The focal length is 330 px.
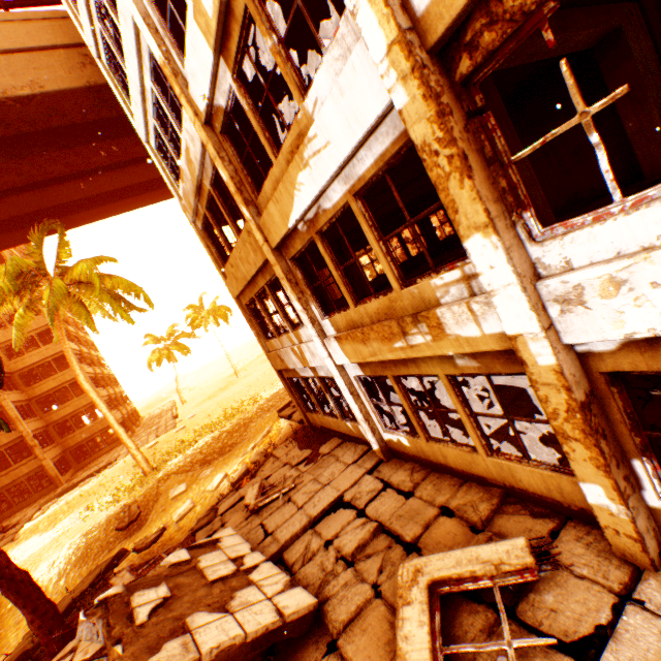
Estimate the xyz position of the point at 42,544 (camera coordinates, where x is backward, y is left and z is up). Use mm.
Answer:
(-17484, 15217, -11338)

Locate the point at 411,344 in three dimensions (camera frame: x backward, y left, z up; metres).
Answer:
(-5.15, -1.26, -0.22)

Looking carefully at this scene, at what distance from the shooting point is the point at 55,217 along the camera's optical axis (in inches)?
814

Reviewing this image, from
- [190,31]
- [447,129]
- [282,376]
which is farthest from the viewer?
[282,376]

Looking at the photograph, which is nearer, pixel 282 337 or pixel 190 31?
pixel 190 31

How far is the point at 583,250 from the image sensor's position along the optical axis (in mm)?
2855

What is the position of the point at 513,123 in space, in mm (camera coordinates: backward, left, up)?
(-7395, -4102, 4633)

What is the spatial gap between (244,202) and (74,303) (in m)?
16.7

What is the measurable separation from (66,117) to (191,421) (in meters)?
21.9

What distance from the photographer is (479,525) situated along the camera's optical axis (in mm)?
5031

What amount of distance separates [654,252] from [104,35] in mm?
14154

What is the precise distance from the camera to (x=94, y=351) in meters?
46.6

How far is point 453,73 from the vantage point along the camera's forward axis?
118 inches

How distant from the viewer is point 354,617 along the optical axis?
4.67 meters

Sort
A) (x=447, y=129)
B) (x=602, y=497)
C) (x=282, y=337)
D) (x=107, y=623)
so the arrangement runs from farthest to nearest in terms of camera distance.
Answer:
(x=282, y=337) > (x=107, y=623) > (x=602, y=497) > (x=447, y=129)

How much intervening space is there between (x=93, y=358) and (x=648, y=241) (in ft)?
173

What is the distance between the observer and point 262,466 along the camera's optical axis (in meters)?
12.4

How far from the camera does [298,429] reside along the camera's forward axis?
45.0 feet

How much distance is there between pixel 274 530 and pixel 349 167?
7.70 metres

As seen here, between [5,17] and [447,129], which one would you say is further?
[5,17]

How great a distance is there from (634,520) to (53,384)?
142 ft

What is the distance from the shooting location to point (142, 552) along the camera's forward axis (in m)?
12.7

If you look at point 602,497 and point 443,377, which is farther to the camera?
point 443,377
